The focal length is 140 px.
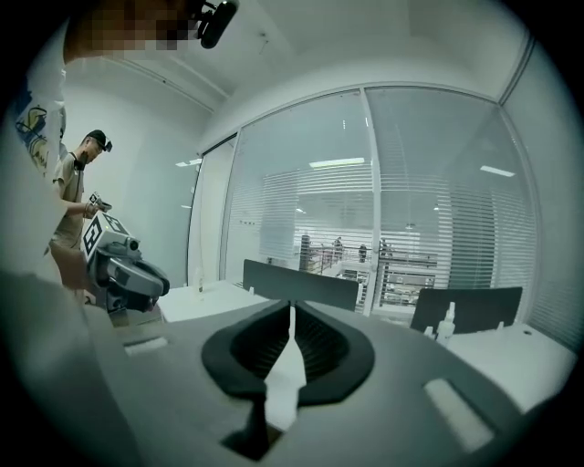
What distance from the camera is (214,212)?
1408 millimetres

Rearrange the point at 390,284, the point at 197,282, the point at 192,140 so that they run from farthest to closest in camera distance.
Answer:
the point at 192,140 > the point at 197,282 > the point at 390,284

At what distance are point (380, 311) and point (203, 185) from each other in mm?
2251

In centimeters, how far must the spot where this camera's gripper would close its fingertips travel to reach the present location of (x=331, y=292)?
68.0

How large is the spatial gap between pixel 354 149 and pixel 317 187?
1.126 ft

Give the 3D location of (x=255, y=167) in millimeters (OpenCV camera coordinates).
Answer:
(-327, -552, 1099)

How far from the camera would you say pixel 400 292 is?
551mm

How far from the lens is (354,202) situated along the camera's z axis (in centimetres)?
72.3

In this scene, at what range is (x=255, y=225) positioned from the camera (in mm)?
1031

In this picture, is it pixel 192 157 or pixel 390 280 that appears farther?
pixel 192 157

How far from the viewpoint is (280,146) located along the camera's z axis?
3.281 ft

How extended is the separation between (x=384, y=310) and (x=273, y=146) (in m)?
1.367

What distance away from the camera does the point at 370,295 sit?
2.020ft

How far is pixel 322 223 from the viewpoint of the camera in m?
0.799

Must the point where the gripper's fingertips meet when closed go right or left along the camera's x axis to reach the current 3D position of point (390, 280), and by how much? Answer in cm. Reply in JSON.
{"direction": "right", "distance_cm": 49.3}

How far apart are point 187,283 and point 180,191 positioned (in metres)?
1.301

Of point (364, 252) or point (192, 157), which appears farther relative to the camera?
point (192, 157)

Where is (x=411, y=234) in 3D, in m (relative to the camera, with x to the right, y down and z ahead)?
(0.590, 0.017, 0.558)

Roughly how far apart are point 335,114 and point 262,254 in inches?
46.38

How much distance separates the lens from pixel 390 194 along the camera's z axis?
628mm

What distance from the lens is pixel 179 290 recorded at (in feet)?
2.490

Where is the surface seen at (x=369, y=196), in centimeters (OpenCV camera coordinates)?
(41.6, -19.1, 68.7)

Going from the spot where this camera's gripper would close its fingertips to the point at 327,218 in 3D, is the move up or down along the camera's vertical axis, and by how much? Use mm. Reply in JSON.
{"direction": "up", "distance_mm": 129}

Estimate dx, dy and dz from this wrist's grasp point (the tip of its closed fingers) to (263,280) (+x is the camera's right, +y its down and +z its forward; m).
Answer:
(-0.193, 0.278, 0.778)

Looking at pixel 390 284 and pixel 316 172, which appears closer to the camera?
pixel 390 284

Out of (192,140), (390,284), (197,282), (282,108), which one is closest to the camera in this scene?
(390,284)

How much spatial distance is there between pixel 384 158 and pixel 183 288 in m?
1.568
